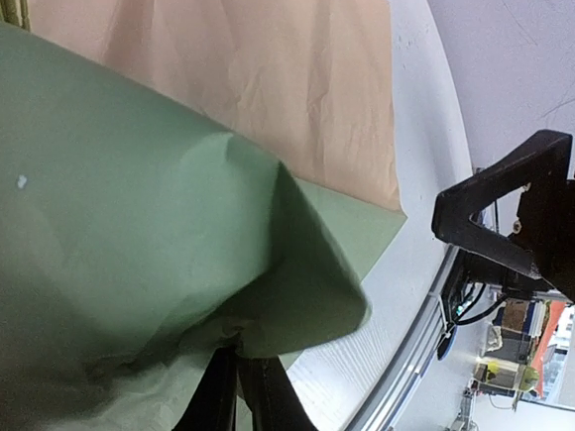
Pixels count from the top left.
the large creased tan paper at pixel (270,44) from fingertips, gripper axes = right: 12mm, up: 82mm, forward: 161mm
